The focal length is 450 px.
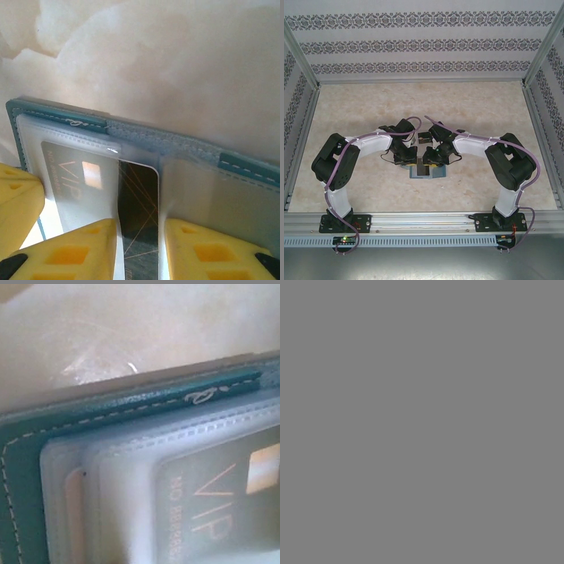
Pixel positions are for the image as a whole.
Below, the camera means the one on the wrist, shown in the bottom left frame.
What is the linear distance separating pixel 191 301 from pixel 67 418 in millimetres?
31

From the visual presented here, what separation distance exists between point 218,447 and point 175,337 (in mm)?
24

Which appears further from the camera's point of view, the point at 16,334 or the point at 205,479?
the point at 205,479

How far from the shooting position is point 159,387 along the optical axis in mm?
86

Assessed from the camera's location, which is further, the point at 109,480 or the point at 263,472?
the point at 263,472

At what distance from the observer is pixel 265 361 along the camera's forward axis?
96 millimetres

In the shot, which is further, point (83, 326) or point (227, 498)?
point (227, 498)

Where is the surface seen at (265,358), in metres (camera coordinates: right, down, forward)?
(0.027, -0.014, 0.097)

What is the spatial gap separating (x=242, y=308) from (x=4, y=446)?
52 mm

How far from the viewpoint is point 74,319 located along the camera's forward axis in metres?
0.073

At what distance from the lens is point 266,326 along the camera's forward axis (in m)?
0.093

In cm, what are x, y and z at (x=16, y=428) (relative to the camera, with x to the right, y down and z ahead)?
(-2.1, 0.1, 7.5)

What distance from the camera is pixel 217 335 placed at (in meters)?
0.088

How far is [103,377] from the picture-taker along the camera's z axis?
0.080 metres

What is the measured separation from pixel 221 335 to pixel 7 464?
4.7cm

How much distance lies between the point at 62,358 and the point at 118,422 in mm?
16

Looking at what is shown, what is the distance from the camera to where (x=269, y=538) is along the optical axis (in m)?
0.113

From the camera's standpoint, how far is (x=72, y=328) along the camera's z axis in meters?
0.073

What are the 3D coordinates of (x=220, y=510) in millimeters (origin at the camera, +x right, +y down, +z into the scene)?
(18, 19, 100)

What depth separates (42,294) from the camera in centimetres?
6.9

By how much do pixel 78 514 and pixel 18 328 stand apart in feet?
0.115
